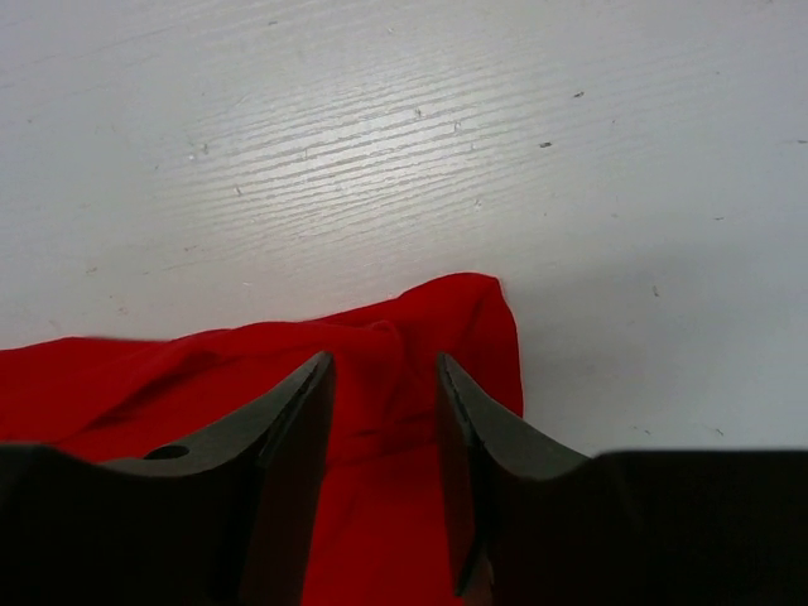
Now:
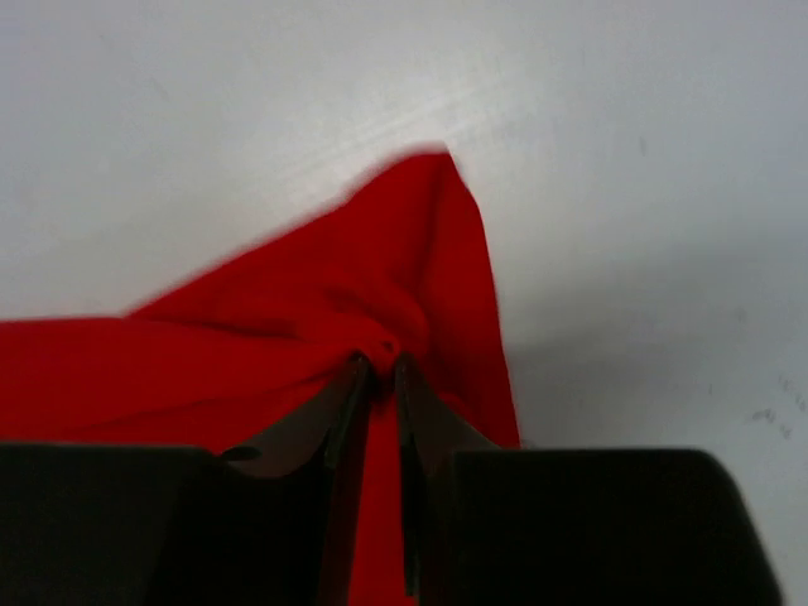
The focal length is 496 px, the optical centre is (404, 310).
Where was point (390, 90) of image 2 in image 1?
[444, 200]
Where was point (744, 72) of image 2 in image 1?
[746, 226]
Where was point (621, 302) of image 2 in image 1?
[628, 404]
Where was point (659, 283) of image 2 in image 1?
[661, 391]
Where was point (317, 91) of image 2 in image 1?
[376, 192]
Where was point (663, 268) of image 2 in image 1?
[665, 379]
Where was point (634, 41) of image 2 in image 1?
[661, 187]
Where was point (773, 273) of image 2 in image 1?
[753, 391]
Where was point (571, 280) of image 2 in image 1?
[587, 382]
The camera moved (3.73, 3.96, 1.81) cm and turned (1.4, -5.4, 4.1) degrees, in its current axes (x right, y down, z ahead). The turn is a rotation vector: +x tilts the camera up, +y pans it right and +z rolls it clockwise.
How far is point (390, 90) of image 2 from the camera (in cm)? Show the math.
In image 1: (444, 200)
Lens distortion: small
With the camera's turn undone = (444, 200) rotated by (-1.4, 5.4, -4.1) degrees = (484, 207)
Shift in y = 207 − 90 = 117 px
Pixels from centre = 207 − 310 = -103 px
Depth = (focal length × move down − pixels from centre × move ahead) ÷ shift = (496 × 3.96 − (-103) × 1.81) ÷ 117 = (1964.16 − (-186.43)) ÷ 117 = 2150.59 ÷ 117 = 18.4 cm
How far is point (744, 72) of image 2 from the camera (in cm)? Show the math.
In image 1: (746, 226)
Lens distortion: small
With the camera's turn undone = (746, 226) rotated by (-1.4, 5.4, -4.1) degrees = (811, 205)
Shift in y = 205 − 72 = 133 px
Pixels from centre = 205 − 310 = -105 px
Depth = (focal length × move down − pixels from centre × move ahead) ÷ shift = (496 × 3.96 − (-105) × 1.81) ÷ 133 = (1964.16 − (-190.05)) ÷ 133 = 2154.21 ÷ 133 = 16.2 cm
